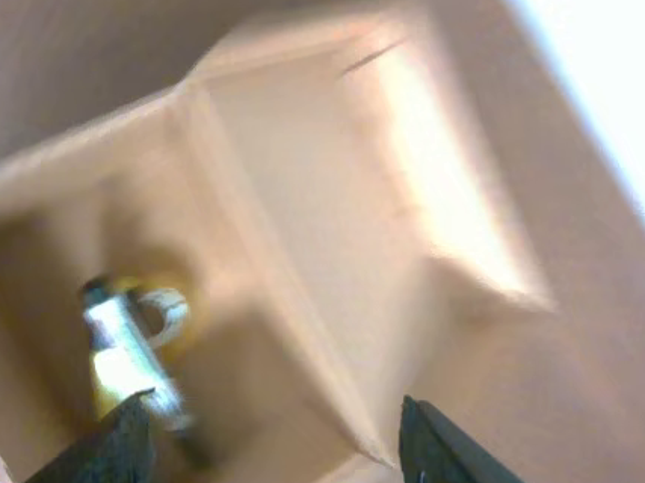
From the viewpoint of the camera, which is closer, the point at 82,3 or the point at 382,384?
the point at 382,384

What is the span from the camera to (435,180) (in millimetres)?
308

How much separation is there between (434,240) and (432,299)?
0.04 metres

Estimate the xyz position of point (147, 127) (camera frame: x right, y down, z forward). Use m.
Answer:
(-0.082, -0.053, 0.223)

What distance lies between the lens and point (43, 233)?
0.908ft

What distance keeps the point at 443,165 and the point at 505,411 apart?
0.651ft

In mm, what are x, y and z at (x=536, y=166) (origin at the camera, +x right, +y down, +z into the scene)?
(163, -57, 391)

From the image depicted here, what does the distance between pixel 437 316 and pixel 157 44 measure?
0.800 ft

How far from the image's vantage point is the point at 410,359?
0.27 metres

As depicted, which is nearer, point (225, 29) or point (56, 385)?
point (56, 385)

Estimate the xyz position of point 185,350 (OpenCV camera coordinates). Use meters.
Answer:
(-0.087, 0.069, 0.302)

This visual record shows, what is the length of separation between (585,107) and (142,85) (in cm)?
33.8

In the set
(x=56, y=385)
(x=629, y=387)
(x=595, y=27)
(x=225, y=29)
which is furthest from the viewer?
(x=629, y=387)

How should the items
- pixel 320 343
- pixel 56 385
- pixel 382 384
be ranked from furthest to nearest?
pixel 56 385
pixel 382 384
pixel 320 343

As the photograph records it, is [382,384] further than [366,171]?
No

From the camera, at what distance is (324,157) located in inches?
10.55

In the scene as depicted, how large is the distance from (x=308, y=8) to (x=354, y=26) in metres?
0.08

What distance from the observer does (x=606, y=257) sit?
41.0 centimetres

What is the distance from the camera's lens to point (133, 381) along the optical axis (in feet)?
0.87

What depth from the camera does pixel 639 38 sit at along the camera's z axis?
0.35 meters

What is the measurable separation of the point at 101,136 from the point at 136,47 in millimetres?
126

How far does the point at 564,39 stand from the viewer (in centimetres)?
39.1

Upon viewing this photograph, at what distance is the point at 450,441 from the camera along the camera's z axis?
2.96 inches
